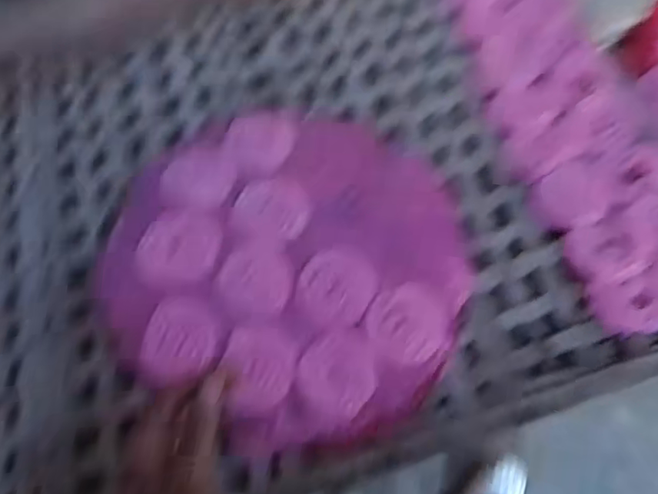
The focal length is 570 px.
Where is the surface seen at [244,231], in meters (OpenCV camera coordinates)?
(-0.086, -0.016, 0.575)

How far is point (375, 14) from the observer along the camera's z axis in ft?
2.37

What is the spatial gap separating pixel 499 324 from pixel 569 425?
96.9 cm

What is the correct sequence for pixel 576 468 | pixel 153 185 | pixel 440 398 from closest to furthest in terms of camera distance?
1. pixel 440 398
2. pixel 153 185
3. pixel 576 468

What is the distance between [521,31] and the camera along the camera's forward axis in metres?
0.68

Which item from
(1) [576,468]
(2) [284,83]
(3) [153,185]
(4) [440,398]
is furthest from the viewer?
(1) [576,468]

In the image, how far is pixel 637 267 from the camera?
1.816 feet

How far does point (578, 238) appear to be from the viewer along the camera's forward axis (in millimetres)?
580

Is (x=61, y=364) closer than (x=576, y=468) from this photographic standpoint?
Yes

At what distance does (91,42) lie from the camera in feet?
2.27

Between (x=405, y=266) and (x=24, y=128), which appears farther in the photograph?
(x=24, y=128)

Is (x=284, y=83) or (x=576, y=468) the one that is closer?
(x=284, y=83)

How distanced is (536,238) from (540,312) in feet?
0.26

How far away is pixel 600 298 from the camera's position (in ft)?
1.82

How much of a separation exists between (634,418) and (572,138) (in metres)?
1.04

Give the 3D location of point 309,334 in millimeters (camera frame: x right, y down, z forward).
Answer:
(-19, 82, 535)

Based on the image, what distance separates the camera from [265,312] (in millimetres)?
543

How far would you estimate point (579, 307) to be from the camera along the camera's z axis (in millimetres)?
567

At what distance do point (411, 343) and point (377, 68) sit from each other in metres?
0.35

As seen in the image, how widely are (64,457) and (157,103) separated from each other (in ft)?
1.32

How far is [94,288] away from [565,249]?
0.49m

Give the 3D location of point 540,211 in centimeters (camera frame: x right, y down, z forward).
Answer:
(22.2, -3.7, 60.3)

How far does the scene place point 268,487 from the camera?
1.660 ft
